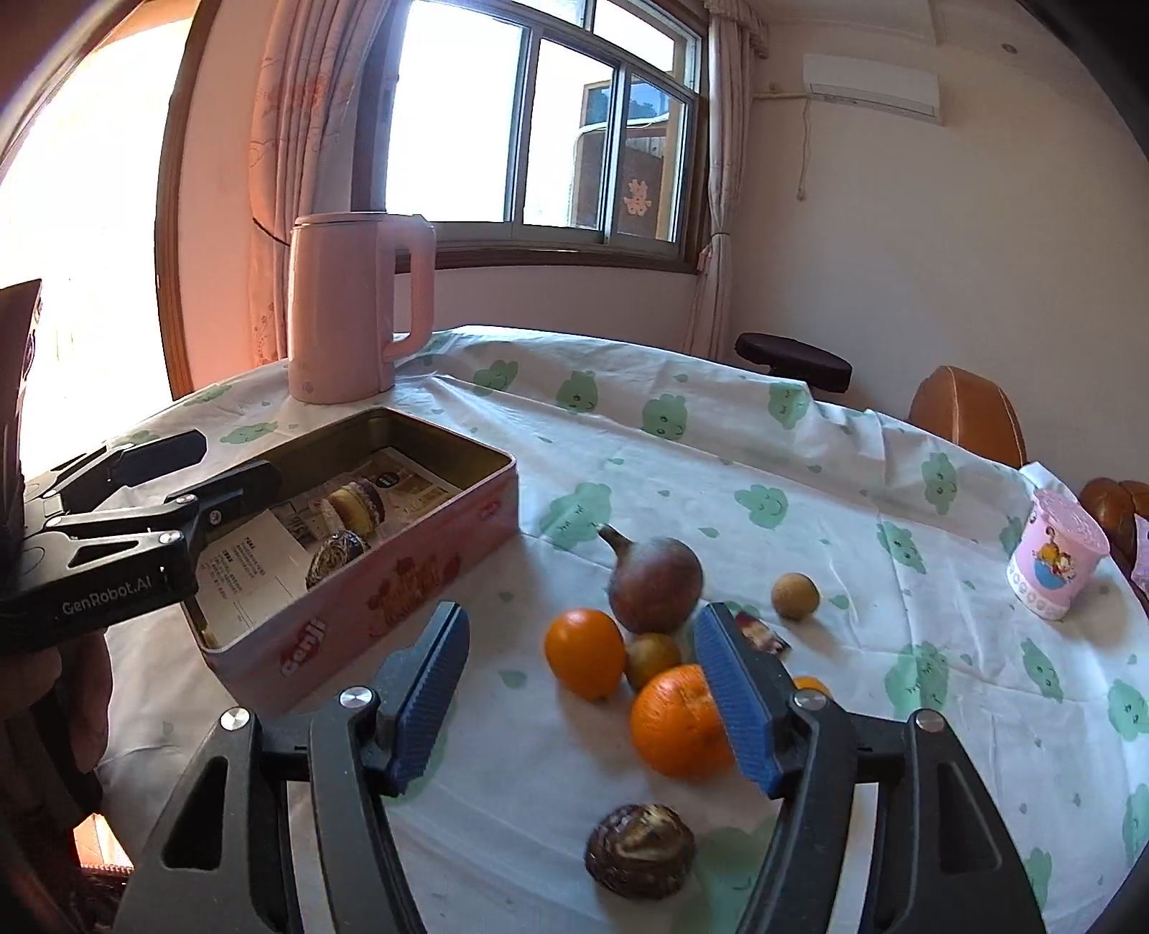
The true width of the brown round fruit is 4 cm.
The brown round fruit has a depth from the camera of 19 cm.
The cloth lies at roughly 34 cm from the camera.
